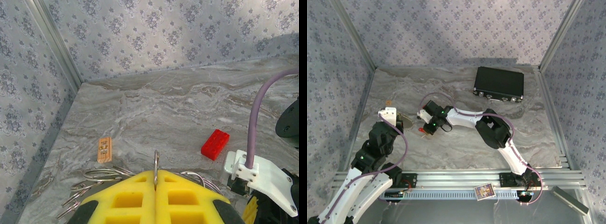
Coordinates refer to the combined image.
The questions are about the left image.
How far are the fingers' ends from the red block at x=215, y=144?
Answer: 30.8 cm.
How far does the hand need to go straight ahead to be even with the small orange tag at x=104, y=149?
Answer: 26.9 cm.
Left or right of the claw is the small orange tag at x=104, y=149?
Answer: Left.
